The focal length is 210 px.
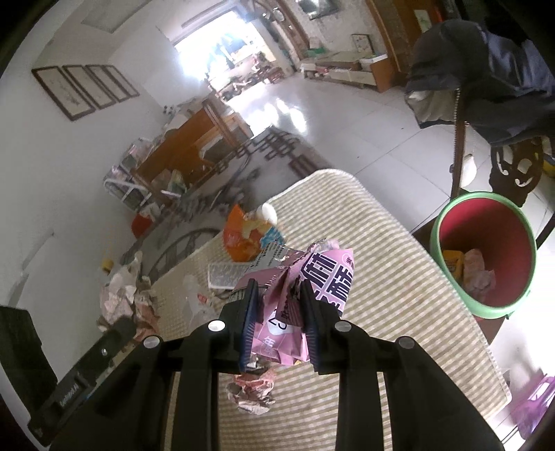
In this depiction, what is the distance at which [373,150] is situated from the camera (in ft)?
4.68

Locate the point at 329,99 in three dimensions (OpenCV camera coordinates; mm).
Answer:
(642, -1683, 2249)

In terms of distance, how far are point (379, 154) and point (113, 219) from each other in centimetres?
178.8

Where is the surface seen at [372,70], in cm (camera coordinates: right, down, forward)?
(101.8, -176.8, 163.2)

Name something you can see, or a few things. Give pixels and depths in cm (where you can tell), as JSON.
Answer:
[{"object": "pink snack wrapper", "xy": [312, 278]}, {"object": "dark jacket", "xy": [486, 80]}, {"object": "flat carton", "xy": [225, 276], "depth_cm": 29.9}, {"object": "orange chip bag", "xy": [243, 239], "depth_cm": 32.3}]

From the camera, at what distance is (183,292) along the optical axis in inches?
17.03

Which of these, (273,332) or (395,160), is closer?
(273,332)

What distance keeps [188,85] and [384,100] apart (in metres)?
2.97

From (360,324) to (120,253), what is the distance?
108.5 cm

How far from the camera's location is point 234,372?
6.5 cm

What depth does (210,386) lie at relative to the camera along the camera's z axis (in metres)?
0.05

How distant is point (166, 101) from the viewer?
2672 mm

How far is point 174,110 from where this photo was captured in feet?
9.30

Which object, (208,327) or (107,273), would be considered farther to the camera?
(107,273)

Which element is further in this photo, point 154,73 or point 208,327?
point 154,73

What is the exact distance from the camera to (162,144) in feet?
2.17

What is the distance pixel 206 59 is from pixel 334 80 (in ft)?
10.97

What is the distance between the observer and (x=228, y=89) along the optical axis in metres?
4.33
